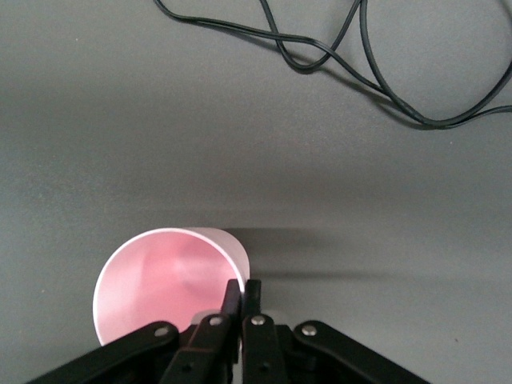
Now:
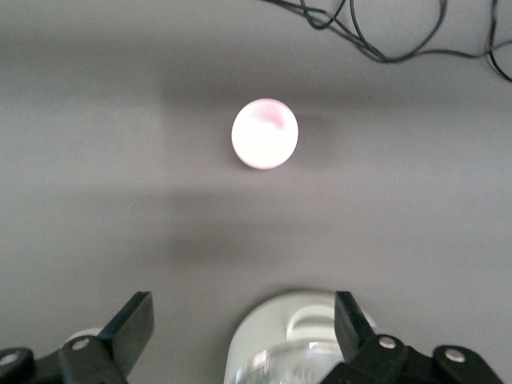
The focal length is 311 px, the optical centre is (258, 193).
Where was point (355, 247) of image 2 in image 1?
out of view
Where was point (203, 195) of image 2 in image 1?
hidden
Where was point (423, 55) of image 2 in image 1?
[489, 115]
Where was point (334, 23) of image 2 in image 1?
[331, 62]
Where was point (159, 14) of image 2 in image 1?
[22, 47]
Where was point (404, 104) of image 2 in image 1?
[464, 201]
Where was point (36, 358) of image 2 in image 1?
on the gripper
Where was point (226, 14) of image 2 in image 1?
[140, 47]
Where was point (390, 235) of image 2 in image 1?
out of view
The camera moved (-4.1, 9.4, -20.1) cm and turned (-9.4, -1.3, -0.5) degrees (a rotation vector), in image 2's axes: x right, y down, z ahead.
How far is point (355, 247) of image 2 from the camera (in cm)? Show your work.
Same point in image 1: out of view, so can't triangulate
Depth: about 47.0 cm
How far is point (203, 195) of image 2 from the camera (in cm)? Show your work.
Same point in image 1: hidden, so can't triangulate
Depth: about 46.4 cm
